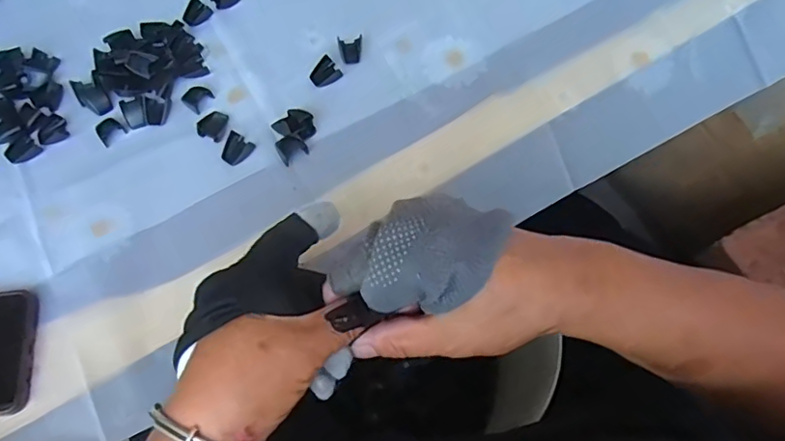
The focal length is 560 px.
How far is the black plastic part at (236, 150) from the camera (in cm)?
40.8
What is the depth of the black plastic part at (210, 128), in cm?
41.5
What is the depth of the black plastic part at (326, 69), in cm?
43.3
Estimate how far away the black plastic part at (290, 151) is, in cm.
40.5
